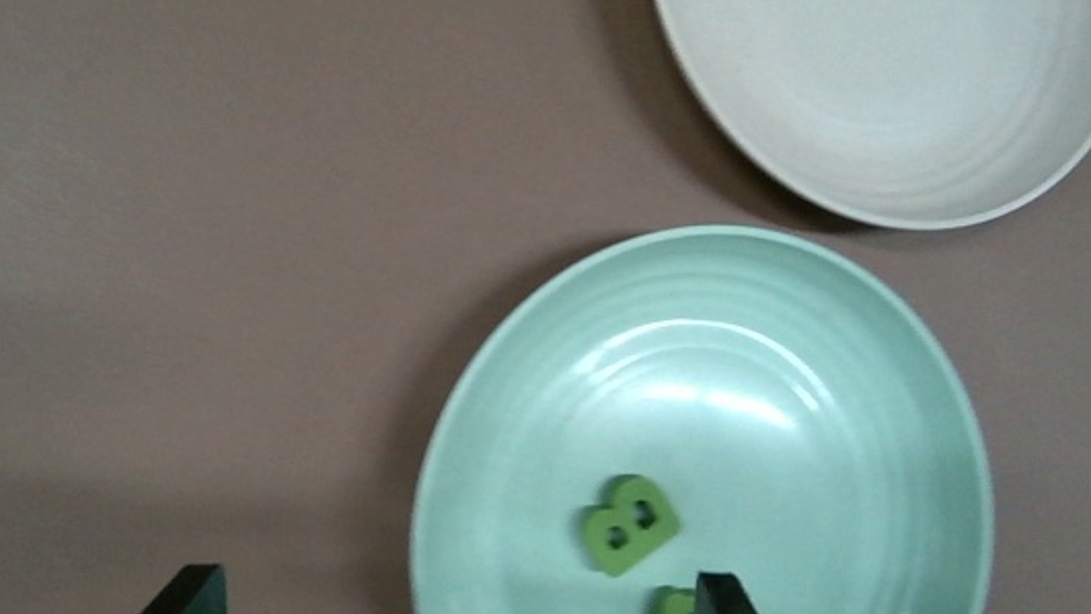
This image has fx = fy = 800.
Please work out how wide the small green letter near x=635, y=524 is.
~3.0 cm
